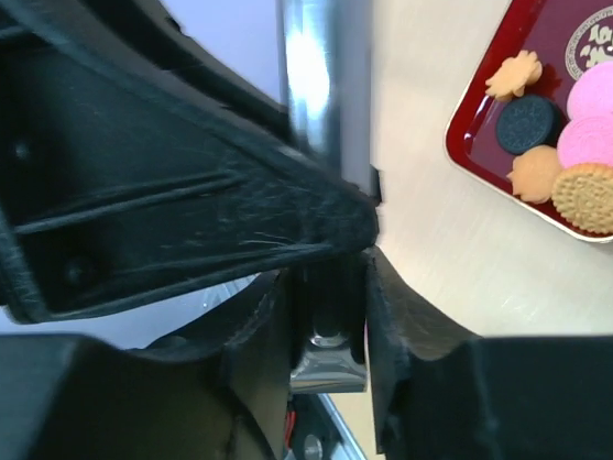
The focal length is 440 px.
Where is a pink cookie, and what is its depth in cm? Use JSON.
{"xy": [600, 139], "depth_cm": 25.8}
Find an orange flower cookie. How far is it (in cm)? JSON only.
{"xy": [518, 72], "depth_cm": 31.9}
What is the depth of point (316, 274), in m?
0.119
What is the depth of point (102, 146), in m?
0.097
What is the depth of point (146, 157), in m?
0.099
